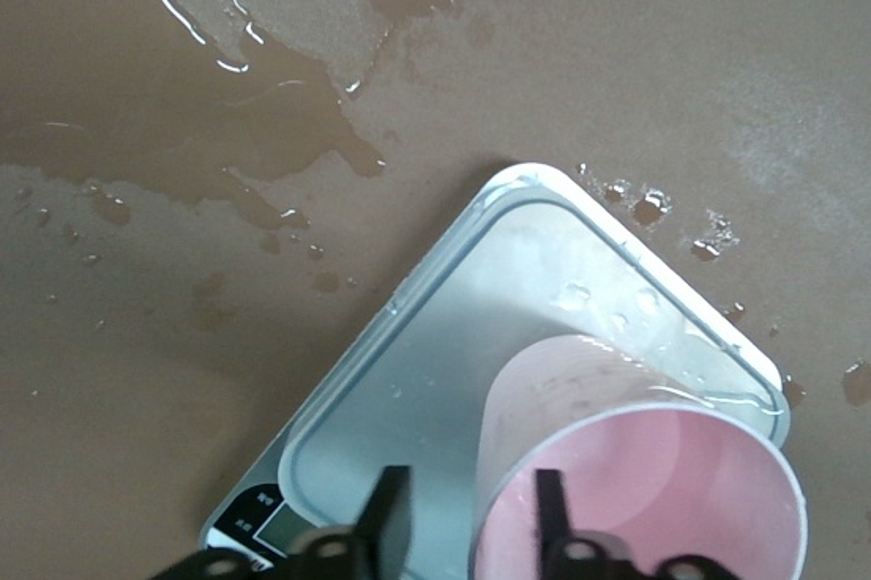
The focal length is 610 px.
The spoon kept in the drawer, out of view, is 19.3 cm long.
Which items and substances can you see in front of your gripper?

A cup, a digital scale and spilled liquid

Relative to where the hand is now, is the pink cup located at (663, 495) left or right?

From what I can see, right.

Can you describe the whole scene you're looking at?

A pink cup is on a pale digital scale, which rests on a brownish surface. Puddles and droplets of liquid are scattered around, and some drops are on the scale too. The dark fingers of my gripper show at the bottom of the view.

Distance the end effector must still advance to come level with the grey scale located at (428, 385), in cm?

Estimated 4.5 centimeters.

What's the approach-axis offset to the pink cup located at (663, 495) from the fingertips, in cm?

3.9 centimeters in the pointing direction.

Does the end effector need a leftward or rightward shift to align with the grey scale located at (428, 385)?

left

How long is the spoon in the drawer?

The spoon in the drawer is 19.3 cm long.

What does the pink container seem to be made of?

Probably plastic

